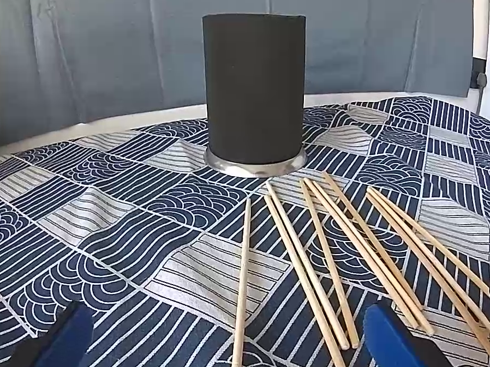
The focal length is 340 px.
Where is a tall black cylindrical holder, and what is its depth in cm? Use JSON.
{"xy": [256, 54], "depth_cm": 28.8}
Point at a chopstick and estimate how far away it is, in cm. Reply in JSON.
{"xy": [247, 222], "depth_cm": 27.0}
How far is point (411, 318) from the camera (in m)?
0.177
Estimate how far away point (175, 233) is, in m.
0.265
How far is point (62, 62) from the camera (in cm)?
47.3
